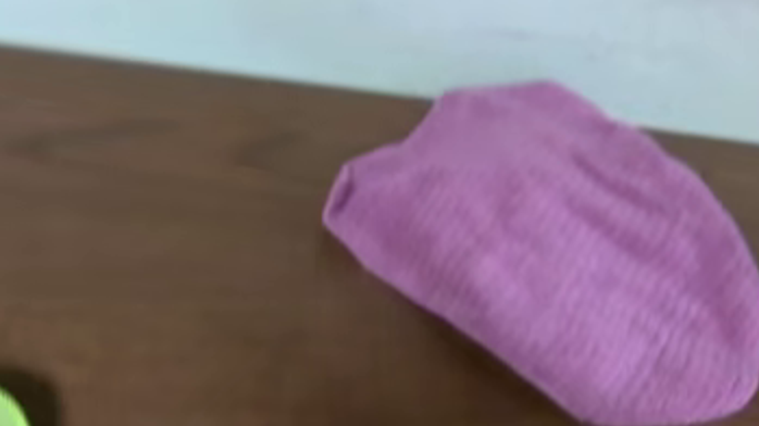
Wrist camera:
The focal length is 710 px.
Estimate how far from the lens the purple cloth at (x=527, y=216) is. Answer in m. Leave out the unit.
0.42
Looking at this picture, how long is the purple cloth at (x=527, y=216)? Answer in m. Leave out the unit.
0.27
